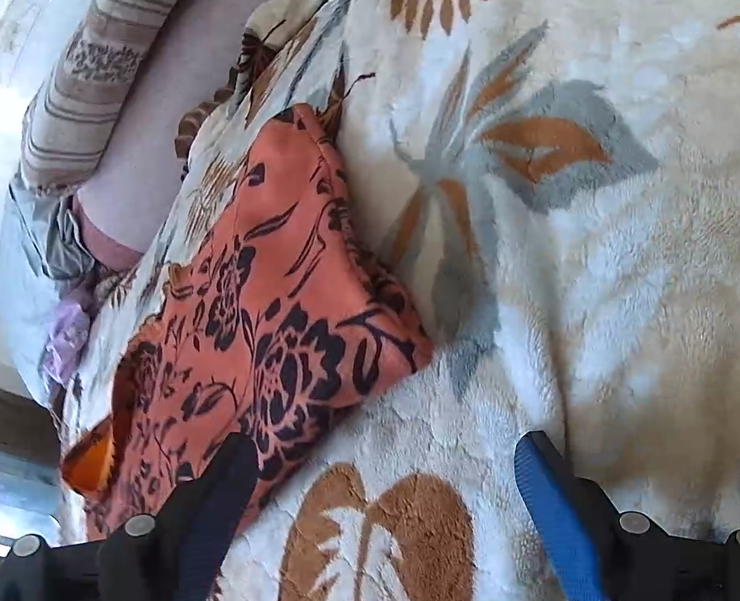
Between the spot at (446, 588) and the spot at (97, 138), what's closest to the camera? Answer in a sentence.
The spot at (446, 588) is nearer the lens.
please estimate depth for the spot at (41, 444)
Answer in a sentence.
Its depth is about 111.2 centimetres.
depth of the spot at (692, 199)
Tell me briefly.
Maybe 9.4 centimetres.
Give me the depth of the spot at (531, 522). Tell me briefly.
Maybe 10.7 centimetres.
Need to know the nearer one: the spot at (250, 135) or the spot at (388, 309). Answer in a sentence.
The spot at (388, 309) is nearer the lens.
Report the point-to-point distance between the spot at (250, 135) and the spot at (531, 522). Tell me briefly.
47.0 centimetres
